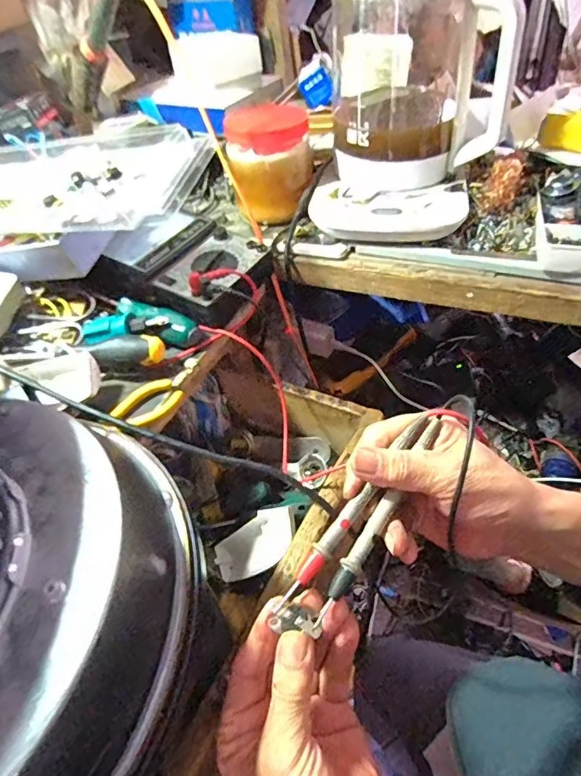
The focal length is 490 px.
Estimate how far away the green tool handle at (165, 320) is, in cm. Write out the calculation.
Endpoints: (117, 305), (202, 339)
Physical size ≈ 8.9 cm
Apparent size = √((202 − 117)² + (339 − 305)²) = 92 px
Depth = focal length × physical size ÷ apparent size = 490 × 8.9 ÷ 92 = 47.4 cm
